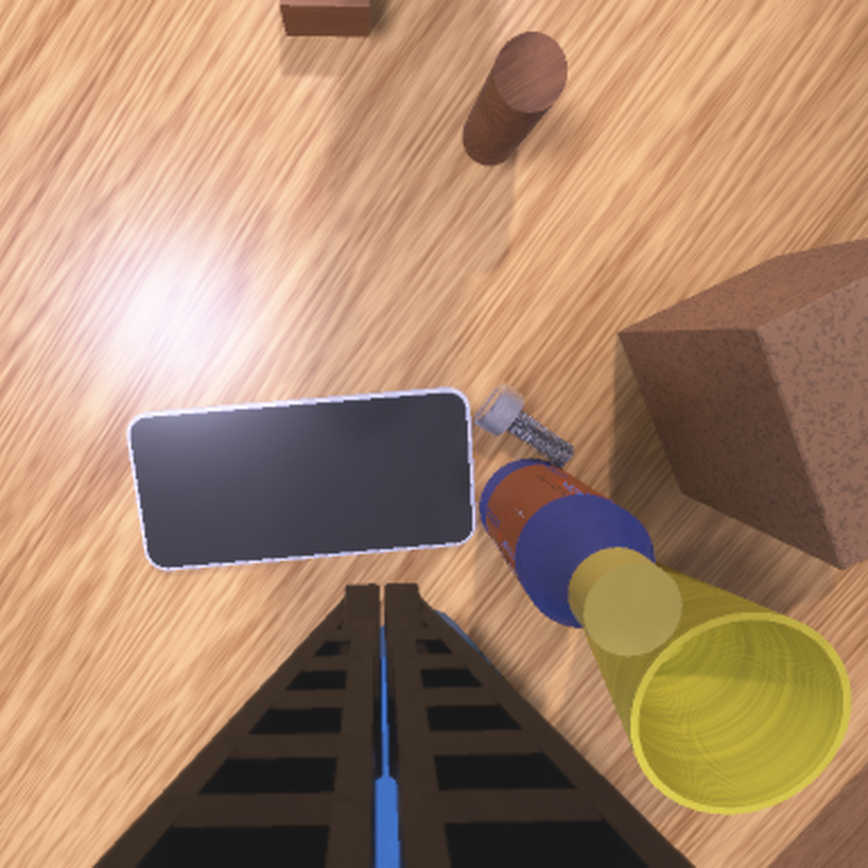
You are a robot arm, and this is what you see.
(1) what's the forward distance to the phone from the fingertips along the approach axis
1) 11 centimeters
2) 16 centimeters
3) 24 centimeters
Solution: 2
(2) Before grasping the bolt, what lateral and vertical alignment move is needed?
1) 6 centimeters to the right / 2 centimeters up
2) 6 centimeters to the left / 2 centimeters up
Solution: 1
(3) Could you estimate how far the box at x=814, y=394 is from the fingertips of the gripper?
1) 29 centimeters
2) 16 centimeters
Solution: 2
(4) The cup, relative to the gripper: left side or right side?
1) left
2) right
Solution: 2
